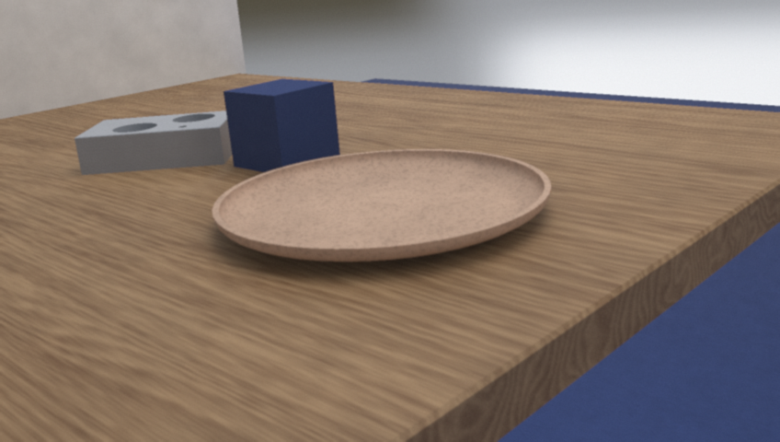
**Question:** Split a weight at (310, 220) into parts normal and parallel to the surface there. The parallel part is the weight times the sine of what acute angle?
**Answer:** 0°

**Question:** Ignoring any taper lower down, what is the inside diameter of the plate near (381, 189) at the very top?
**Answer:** 7.4 in

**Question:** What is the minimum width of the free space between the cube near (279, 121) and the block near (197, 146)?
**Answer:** 0.5 in

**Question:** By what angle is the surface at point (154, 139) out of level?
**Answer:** 90°

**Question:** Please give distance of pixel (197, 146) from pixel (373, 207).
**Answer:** 8.2 in

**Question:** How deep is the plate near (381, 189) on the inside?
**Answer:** 0.5 in

